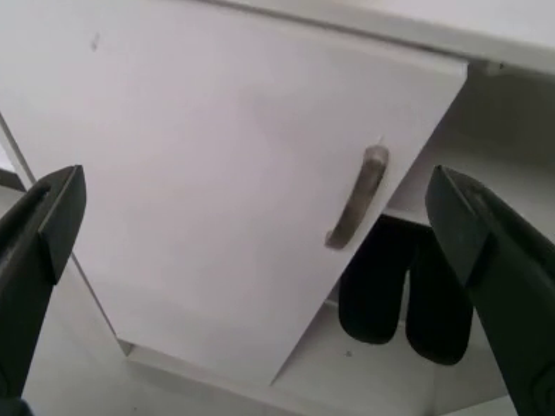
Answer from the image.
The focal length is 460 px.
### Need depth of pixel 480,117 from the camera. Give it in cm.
Approximately 54.1 cm.

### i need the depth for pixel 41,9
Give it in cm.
Around 23.6 cm.

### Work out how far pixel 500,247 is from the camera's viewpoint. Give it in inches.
Approximately 4.1 in.

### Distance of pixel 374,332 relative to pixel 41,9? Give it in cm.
approx 51.9 cm

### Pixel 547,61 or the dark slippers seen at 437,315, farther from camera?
It would be the dark slippers seen at 437,315.

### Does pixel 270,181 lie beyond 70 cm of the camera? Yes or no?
No.

